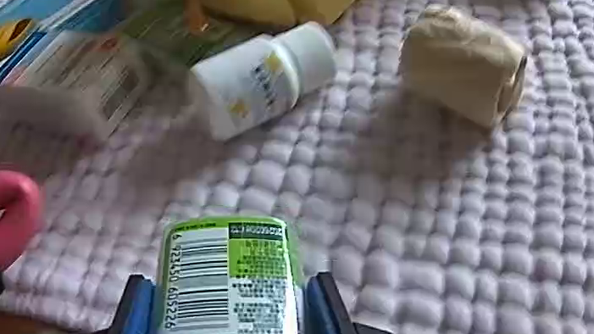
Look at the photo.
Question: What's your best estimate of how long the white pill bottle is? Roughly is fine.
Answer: about 58 millimeters

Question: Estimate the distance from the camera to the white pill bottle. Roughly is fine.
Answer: about 185 millimeters

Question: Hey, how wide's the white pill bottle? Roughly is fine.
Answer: about 30 millimeters

